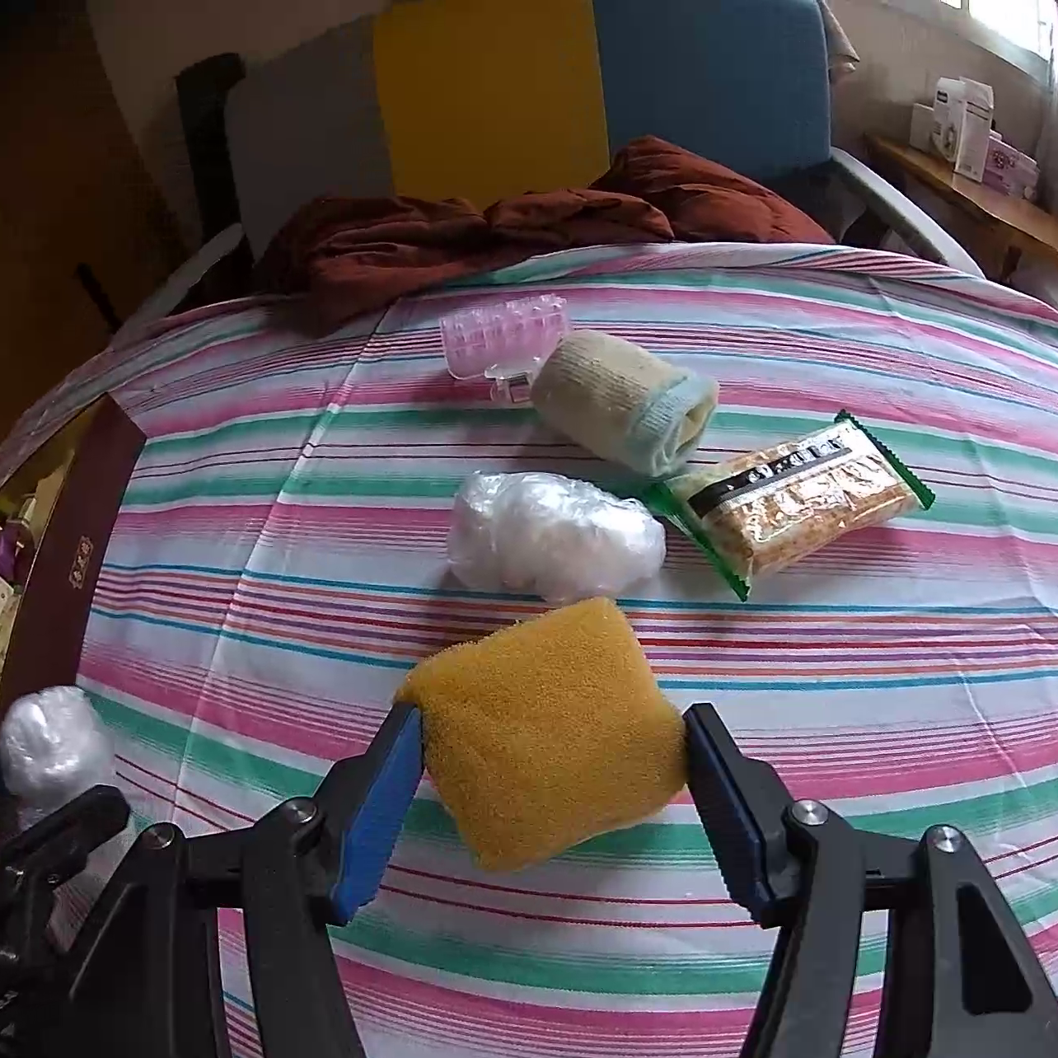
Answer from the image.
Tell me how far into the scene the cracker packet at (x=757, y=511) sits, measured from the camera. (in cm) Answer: The depth is 17.3 centimeters.
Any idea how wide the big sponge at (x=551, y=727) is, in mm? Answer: I'd estimate 58 millimeters.
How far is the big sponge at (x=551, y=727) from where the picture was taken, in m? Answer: The big sponge at (x=551, y=727) sits about 0.111 meters away.
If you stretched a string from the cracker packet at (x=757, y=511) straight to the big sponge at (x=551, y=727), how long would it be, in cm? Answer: Somewhere around 11.3 centimeters.
